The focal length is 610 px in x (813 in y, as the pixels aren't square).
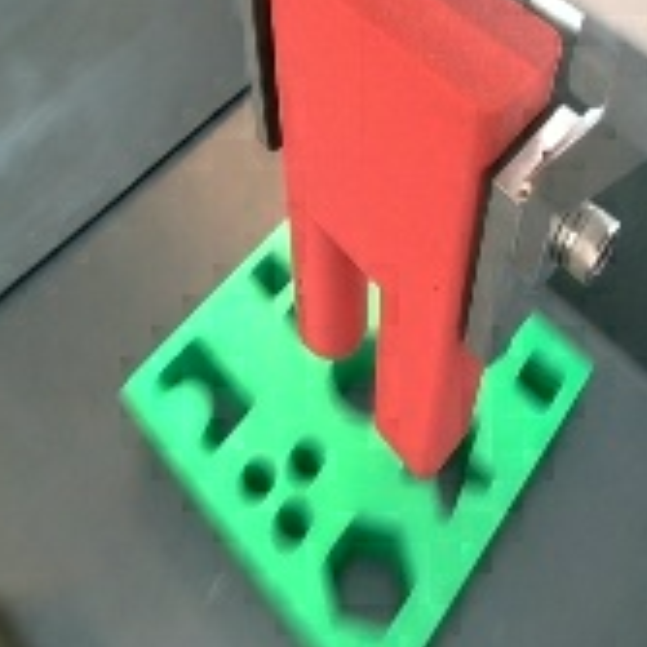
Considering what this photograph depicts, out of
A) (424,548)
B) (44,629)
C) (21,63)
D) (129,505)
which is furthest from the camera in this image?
(21,63)

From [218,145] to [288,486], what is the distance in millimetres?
297

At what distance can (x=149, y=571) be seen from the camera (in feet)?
1.352

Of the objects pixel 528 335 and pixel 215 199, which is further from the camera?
pixel 215 199

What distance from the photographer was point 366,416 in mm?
449

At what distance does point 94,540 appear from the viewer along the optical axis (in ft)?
1.384

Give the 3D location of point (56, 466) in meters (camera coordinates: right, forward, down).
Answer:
(-0.193, 0.447, 0.078)

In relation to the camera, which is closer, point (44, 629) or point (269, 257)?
point (44, 629)

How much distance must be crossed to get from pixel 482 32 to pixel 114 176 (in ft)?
1.630

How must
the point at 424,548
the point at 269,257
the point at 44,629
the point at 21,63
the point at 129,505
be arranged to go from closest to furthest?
1. the point at 424,548
2. the point at 44,629
3. the point at 129,505
4. the point at 269,257
5. the point at 21,63

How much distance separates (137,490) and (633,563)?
0.348 m

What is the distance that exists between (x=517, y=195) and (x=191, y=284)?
0.432 metres

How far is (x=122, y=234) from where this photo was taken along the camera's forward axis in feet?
1.766

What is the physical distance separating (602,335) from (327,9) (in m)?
0.427

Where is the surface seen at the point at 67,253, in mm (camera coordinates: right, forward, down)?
(-219, 530, -45)

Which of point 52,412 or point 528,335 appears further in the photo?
point 52,412

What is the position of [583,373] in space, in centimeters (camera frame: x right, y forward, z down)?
(18.0, 40.8, 2.6)

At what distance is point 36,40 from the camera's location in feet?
1.703

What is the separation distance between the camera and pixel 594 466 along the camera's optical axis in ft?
1.415

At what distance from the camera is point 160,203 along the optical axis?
553 millimetres

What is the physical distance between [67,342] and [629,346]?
44.6cm

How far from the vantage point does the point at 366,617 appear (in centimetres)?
39.0

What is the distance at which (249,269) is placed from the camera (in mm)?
456
